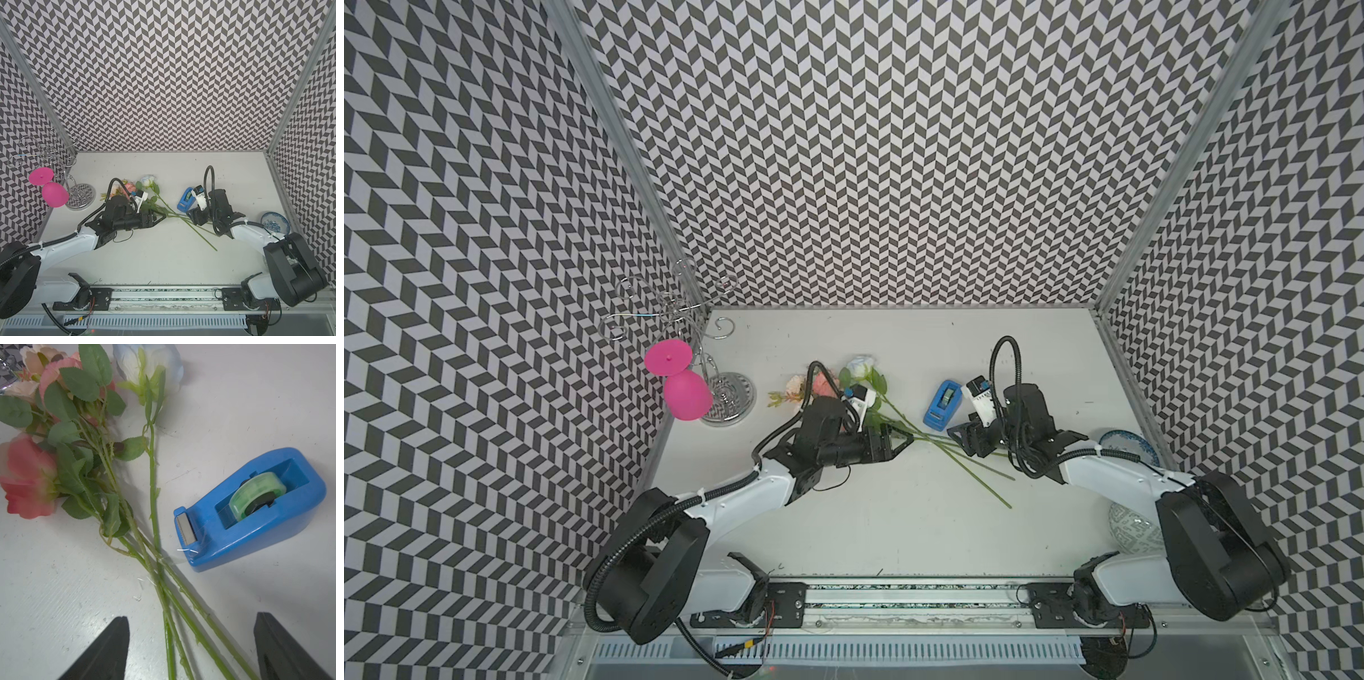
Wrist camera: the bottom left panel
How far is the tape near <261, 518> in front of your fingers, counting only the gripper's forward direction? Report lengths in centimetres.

6.7 cm

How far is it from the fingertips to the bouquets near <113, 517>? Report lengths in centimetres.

13.0 cm

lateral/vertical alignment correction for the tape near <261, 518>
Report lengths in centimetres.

right by 6.4 cm; up by 2.1 cm

